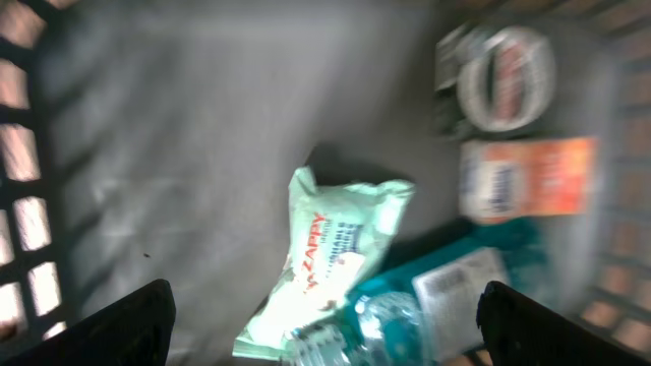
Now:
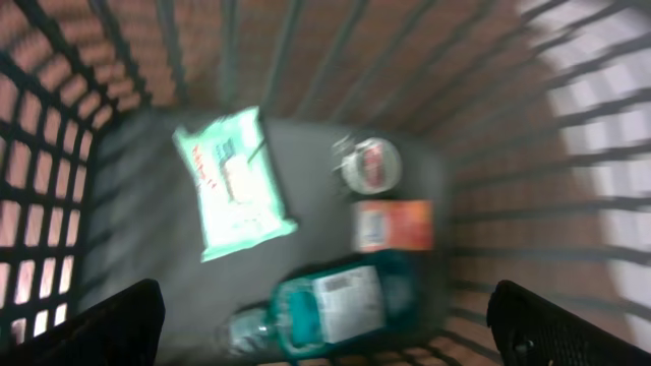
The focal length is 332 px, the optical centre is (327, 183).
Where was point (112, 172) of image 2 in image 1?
[77, 119]
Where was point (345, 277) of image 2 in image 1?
[456, 269]
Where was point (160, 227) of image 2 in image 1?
[170, 199]
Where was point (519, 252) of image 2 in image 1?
out of view
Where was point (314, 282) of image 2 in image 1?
[412, 283]
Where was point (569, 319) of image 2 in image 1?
on the gripper
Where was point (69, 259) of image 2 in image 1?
[43, 267]
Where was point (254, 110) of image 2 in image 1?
out of view
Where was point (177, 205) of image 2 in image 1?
[190, 165]
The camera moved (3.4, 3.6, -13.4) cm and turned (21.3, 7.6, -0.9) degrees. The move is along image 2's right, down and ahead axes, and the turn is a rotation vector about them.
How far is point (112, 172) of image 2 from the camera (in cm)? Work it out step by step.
Same point in image 1: (77, 119)
Lens distortion: small
Corrected for the turn = (77, 119) rotated by (-21.3, -7.6, 0.9) degrees = (2, 239)
Shift in x = 2 - 112 = -110 px
Pixels from centre = 2 - 327 = -325 px
Depth = (focal length · move right - pixels from centre · move ahead) / shift = (332 · 3.4 - (-325) · (-13.4)) / (-110) = (1128.8 - 4355) / (-110) = -3226.2 / (-110) = 29.3 cm
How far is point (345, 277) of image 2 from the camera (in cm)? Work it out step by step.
Same point in image 1: (456, 269)
Lens distortion: small
Corrected for the turn = (456, 269) rotated by (-21.3, -7.6, 0.9) degrees = (424, 417)
Shift in y = 417 - 277 = 140 px
Pixels from centre = 417 - 183 = 234 px
Depth = (focal length · move down - pixels from centre · move ahead) / shift = (332 · 3.6 - 234 · (-13.4)) / 140 = (1195.2 - (-3135.6)) / 140 = 4330.8 / 140 = 30.9 cm
